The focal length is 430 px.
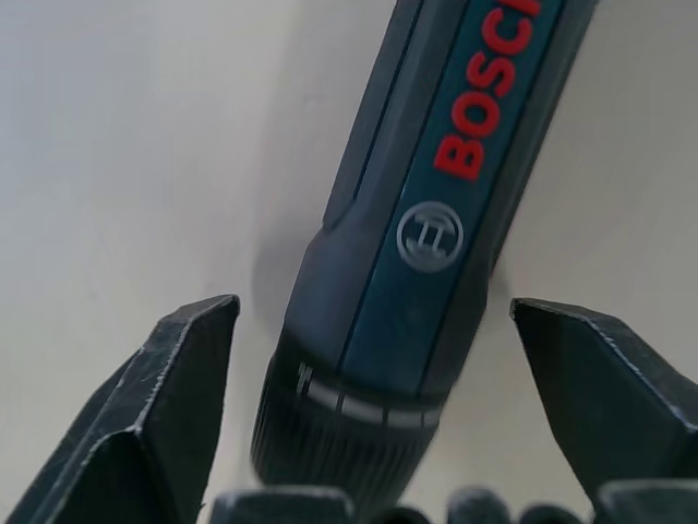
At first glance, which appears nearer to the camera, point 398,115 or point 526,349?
point 398,115

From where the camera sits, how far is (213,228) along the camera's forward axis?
107mm

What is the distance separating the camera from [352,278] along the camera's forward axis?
0.078 metres

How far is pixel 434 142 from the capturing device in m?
0.073

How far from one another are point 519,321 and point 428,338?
30 mm

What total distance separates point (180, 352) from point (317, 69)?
69mm

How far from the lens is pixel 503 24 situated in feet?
0.229

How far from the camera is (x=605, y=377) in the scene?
70 mm

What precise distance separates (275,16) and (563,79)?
6.4 centimetres

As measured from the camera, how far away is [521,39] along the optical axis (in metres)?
0.070

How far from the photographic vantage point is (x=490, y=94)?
0.071m

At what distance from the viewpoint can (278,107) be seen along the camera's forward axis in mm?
100

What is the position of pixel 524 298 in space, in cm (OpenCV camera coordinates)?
(3.9, 0.9, 9.6)

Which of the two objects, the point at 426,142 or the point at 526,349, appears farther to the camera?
the point at 526,349

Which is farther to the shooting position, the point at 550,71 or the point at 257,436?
the point at 257,436

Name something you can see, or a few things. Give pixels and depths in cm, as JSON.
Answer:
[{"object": "screwdriver", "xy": [436, 197], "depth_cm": 7.4}]

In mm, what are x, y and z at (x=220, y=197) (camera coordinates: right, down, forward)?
(-32, -15, 105)

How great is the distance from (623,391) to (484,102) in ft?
0.170
